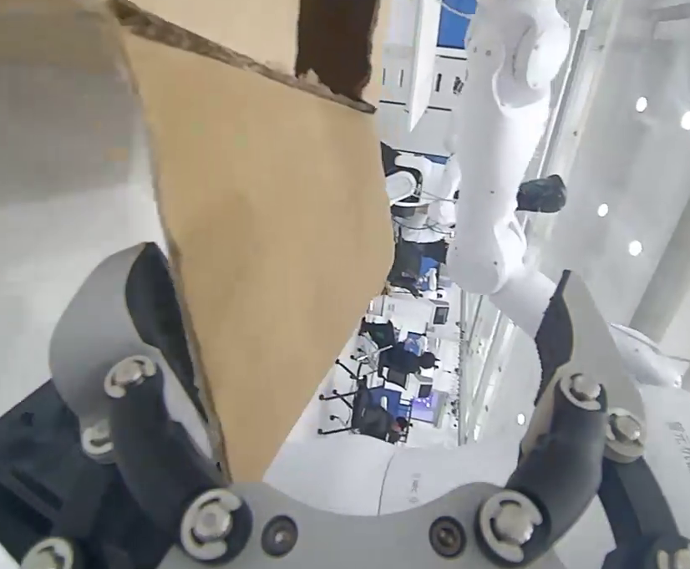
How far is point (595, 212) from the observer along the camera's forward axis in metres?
6.72

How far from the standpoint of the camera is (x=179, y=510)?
6.5cm

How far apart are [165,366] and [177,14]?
84mm

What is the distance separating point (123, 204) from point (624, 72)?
7584 mm

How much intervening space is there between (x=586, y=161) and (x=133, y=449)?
7.87 m

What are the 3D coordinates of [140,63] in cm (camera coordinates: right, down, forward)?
(-4.4, -4.7, 8.2)

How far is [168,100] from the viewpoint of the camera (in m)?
0.09

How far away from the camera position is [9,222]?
22.3 centimetres

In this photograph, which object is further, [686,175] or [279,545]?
[686,175]

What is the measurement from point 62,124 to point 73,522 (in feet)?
0.82

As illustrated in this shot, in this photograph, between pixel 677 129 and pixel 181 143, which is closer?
pixel 181 143

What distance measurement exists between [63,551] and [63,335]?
40mm

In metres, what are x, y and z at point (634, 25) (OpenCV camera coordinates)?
(4.279, -3.829, 5.236)

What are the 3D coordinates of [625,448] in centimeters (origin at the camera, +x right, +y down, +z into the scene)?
(5.4, 3.2, 7.6)

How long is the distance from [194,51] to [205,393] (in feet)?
0.29

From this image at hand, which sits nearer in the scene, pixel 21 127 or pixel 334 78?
pixel 21 127

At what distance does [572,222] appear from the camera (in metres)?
6.97

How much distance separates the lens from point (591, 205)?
670.7cm

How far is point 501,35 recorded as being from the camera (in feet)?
1.26

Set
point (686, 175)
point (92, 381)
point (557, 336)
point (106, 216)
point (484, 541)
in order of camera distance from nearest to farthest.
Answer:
point (484, 541)
point (92, 381)
point (557, 336)
point (106, 216)
point (686, 175)

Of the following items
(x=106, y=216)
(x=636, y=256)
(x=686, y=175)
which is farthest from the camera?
(x=636, y=256)

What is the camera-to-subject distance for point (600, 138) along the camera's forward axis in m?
6.15

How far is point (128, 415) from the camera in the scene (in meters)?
0.08
